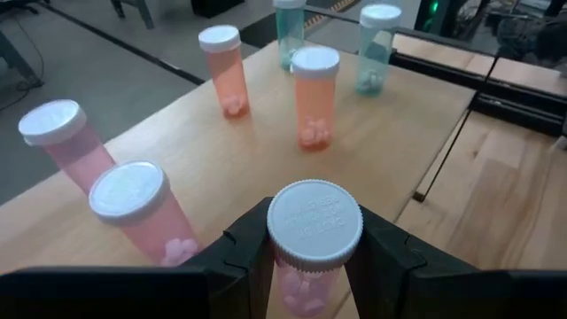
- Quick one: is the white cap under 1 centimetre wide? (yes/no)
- No.
